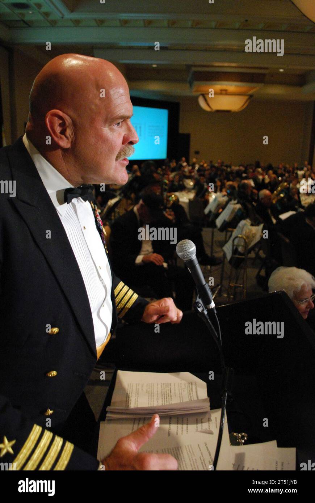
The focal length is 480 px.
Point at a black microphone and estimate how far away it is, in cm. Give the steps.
Position in the image: (195, 271)
Edge pixels: (182, 240), (214, 312)
Span in pixels = √((214 − 182)² + (312 − 240)²) = 79 px
True span ≈ 15.4 cm
Depth = focal length × true span ÷ span in pixels = 480 × 15.4 ÷ 79 = 93.6 cm
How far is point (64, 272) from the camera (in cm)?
86.3
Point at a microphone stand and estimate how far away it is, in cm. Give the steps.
Position in the image: (224, 367)
Edge pixels: (198, 293), (215, 468)
Span in pixels = √((215 − 198)² + (468 − 293)²) = 176 px
True span ≈ 36.0 cm
Depth = focal length × true span ÷ span in pixels = 480 × 36.0 ÷ 176 = 98.2 cm
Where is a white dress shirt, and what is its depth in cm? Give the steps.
Position in the image: (80, 243)
Edge pixels: (24, 134), (108, 335)
Span in pixels = √((108 − 24)² + (335 − 134)²) = 218 px
True span ≈ 43.8 cm
Depth = focal length × true span ÷ span in pixels = 480 × 43.8 ÷ 218 = 96.4 cm
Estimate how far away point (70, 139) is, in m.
0.88
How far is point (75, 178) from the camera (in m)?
0.93
